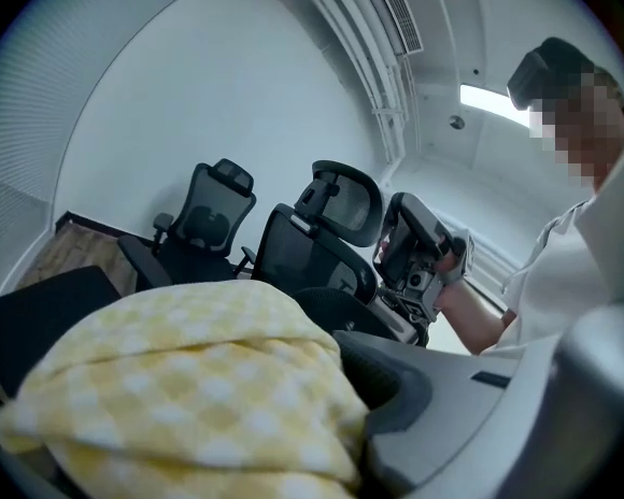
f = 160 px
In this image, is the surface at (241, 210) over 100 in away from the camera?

Nope

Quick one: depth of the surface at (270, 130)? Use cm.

133.4 cm

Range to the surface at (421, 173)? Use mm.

2259 mm

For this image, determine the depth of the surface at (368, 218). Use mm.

413 mm

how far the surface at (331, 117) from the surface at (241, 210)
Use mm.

1585 mm

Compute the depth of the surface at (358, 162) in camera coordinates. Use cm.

235.2 cm

